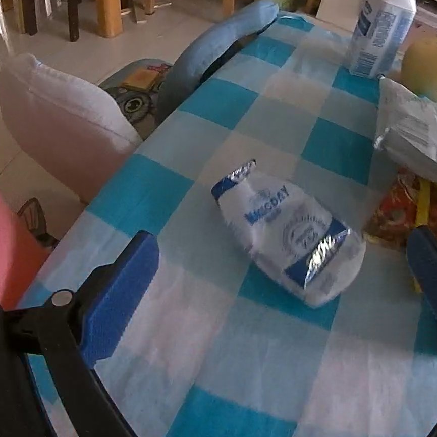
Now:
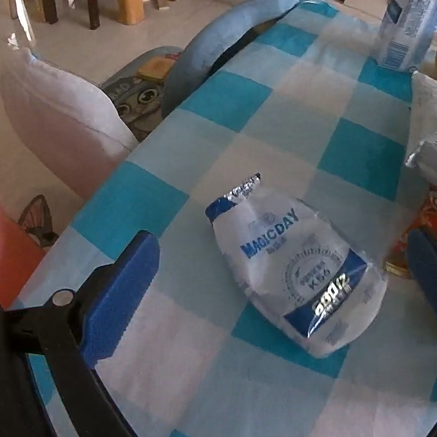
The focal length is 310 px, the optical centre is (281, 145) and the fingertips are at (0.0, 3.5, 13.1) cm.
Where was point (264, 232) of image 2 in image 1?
[262, 205]
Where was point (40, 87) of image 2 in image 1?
[47, 89]
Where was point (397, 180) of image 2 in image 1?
[369, 169]
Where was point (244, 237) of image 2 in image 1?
[247, 208]
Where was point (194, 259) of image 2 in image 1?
[201, 232]
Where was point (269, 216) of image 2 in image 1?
[265, 191]
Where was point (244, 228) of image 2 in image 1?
[246, 202]
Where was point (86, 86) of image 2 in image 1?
[93, 88]
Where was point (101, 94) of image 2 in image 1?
[107, 96]
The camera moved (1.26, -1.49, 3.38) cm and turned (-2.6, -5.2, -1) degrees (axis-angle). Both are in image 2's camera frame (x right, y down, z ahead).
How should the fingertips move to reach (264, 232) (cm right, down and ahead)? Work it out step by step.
Same point in image 1: (262, 205)
Lens distortion: small
With the camera's turn undone = (262, 205) rotated by (2.6, 5.2, 1) degrees = (289, 190)
Parallax in y = 190 − 232 = -42 px
Pixels from centre = 190 − 145 = 45 px
Depth = (focal length × move down − pixels from centre × move ahead) ÷ parallax = (310 × (-1.49) − 45 × 3.38) ÷ (-42) = (-461.9 − 152.1) ÷ (-42) = -614 ÷ (-42) = 14.6 cm
Right of the camera = (x − centre x) × depth ÷ focal length = (264 − 281) × 14.6 ÷ 310 = -0.8 cm
Down from the camera = (y − centre y) × depth ÷ focal length = (232 − 145) × 14.6 ÷ 310 = 4.1 cm
Offset = (right, down, depth) − fingertips = (-0.8, 4.1, 14.6) − (0.0, 3.5, 13.1) = (-0.8, 0.6, 1.5) cm
If I closed now, would that point be between the fingertips? maybe
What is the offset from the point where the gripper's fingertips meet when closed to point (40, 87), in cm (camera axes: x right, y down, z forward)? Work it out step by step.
Same point in image 1: (47, 89)
Lens distortion: too large to triangulate
Depth ≈ 19.4 cm
Right of the camera ≈ -19.8 cm
Down from the camera ≈ -4.7 cm
Offset = (right, down, depth) − fingertips = (-19.8, -4.7, 19.4) − (0.0, 3.5, 13.1) = (-19.8, -8.2, 6.3) cm
If I closed now, would that point be between the fingertips? no
